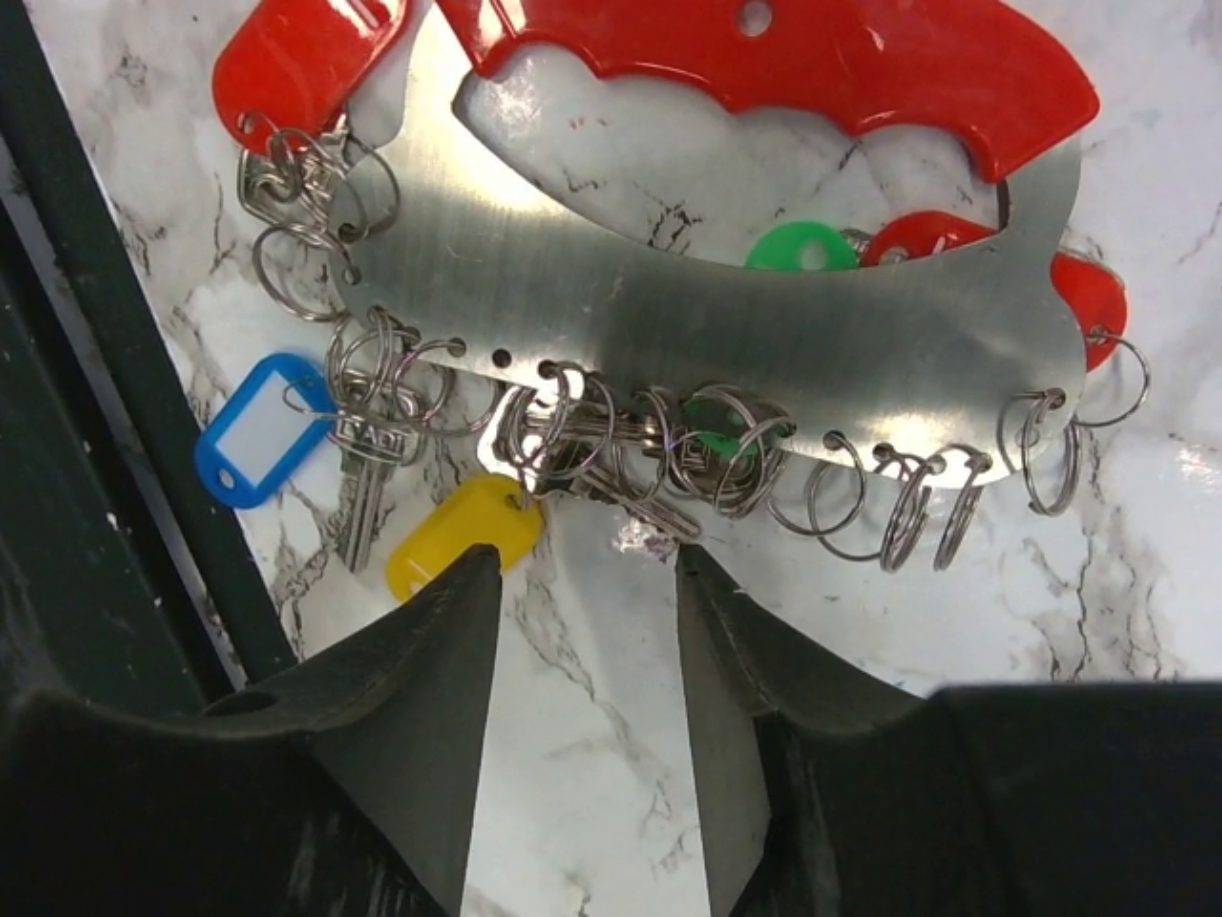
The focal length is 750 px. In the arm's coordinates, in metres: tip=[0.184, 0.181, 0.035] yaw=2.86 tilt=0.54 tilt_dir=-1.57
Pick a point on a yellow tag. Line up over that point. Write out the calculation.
Yellow tag: pixel (482, 514)
Spot straight below the gripper: (607, 510)
Gap right in the picture ≈ -0.028 m
Gap up in the picture ≈ 0.000 m
Picture right, in the arm's axes = (cos(yaw), sin(yaw)) = (cos(2.86), sin(2.86)) = (-0.961, 0.278)
Picture up, in the arm's axes = (-sin(yaw), cos(yaw)) = (-0.278, -0.961)
Move = gap right × picture right + gap up × picture up = -0.028 × (-0.961, 0.278) + 0.000 × (-0.278, -0.961) = (0.027, -0.008) m
New position = tip + move = (0.184, 0.181) + (0.027, -0.008) = (0.211, 0.173) m
Distance to move = √(0.027² + (-0.008)²) = 0.028 m
Lined up before the move (within 0.02 m)? 0.028 ≥ 0.02, so no
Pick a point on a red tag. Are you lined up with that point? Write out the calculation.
Red tag: pixel (294, 62)
Spot straight below the gripper: (607, 510)
Gap right in the picture ≈ -0.059 m
Gap up in the picture ≈ 0.093 m
Picture right, in the arm's axes = (cos(yaw), sin(yaw)) = (cos(2.86), sin(2.86)) = (-0.961, 0.278)
Picture up, in the arm's axes = (-sin(yaw), cos(yaw)) = (-0.278, -0.961)
Move = gap right × picture right + gap up × picture up = -0.059 × (-0.961, 0.278) + 0.093 × (-0.278, -0.961) = (0.031, -0.106) m
New position = tip + move = (0.184, 0.181) + (0.031, -0.106) = (0.215, 0.075) m
Distance to move = √(0.031² + (-0.106)²) = 0.110 m
Lined up (within 0.02 m)? 0.110 ≥ 0.02, so no
